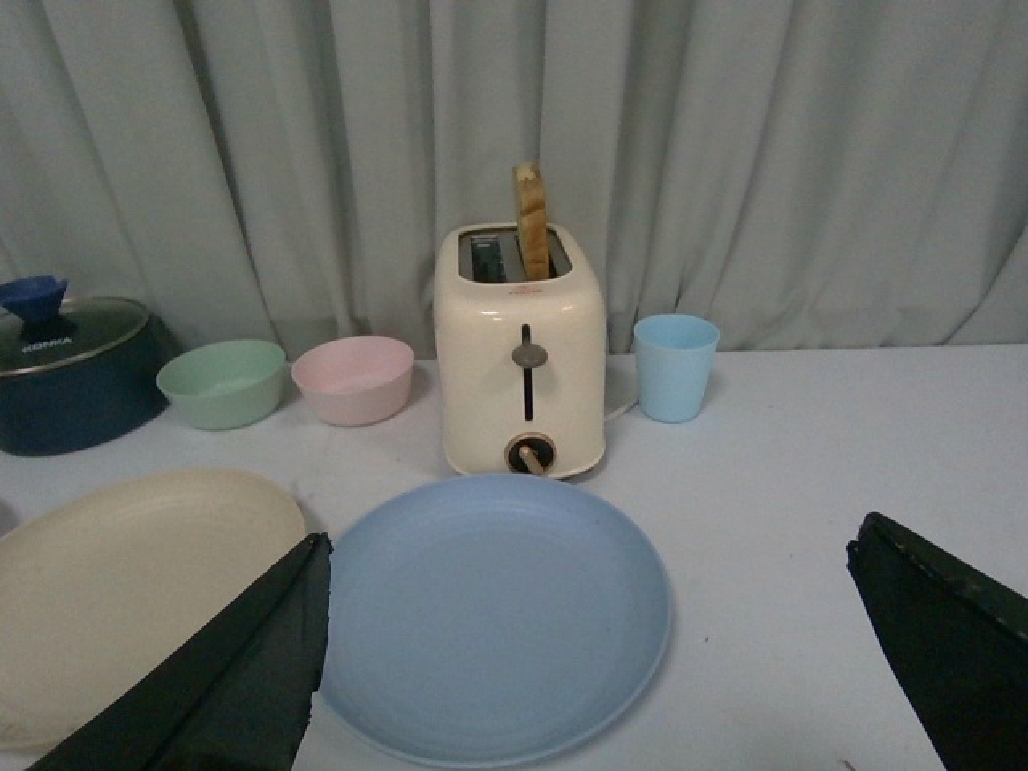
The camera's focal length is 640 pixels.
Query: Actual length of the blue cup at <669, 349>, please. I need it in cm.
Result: 10.7cm or so.
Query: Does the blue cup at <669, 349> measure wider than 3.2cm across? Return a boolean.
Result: true
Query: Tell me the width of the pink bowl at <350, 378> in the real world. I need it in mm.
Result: It measures about 111mm.
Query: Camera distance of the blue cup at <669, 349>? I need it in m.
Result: The blue cup at <669, 349> sits about 0.562m away.
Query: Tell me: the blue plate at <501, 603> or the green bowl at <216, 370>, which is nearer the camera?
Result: That's the blue plate.
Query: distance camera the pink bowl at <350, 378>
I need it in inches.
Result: The depth is 26.6in.
